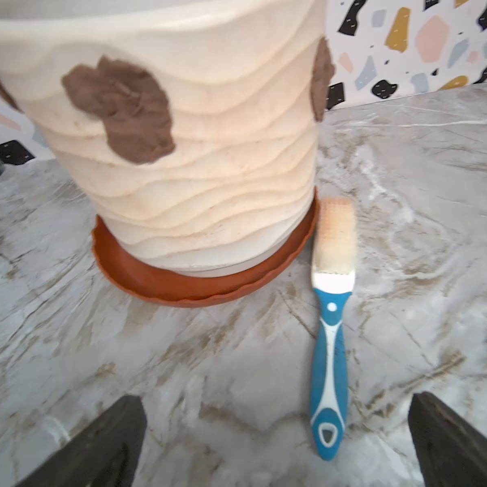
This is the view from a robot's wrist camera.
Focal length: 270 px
Query: how far is the terracotta saucer located at x=154, y=285 away from the gripper tips
A rough figure will do.
Result: about 0.17 m
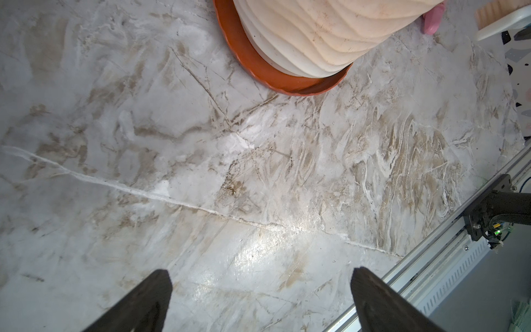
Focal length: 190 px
Query: how far is the terracotta saucer located at x=288, y=84 away from the gripper tips
A rough figure will do.
Result: about 0.22 m
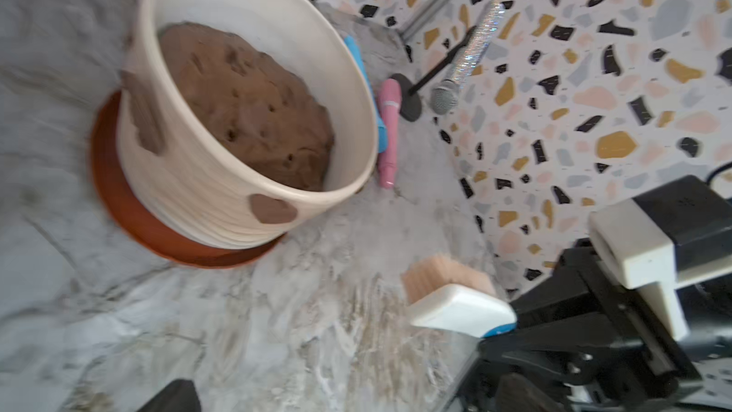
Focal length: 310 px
Query: how far is the cream ribbed ceramic pot located at x=204, y=193 away from the gripper tips
A rough figure will do.
Result: about 0.17 m
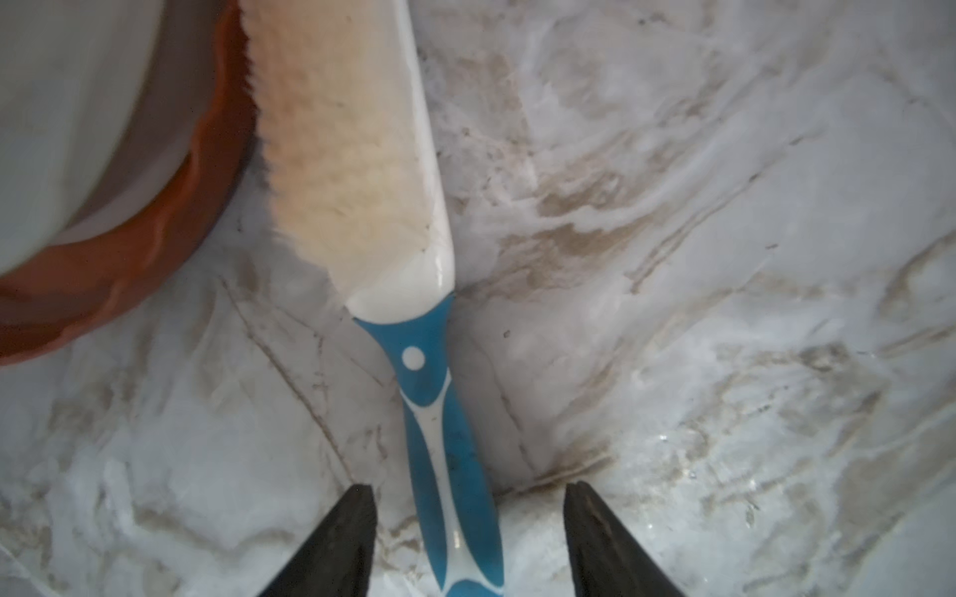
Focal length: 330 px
Query: how far is the terracotta saucer located at x=81, y=301 away from the gripper tips
A rough figure will do.
Result: about 0.13 m
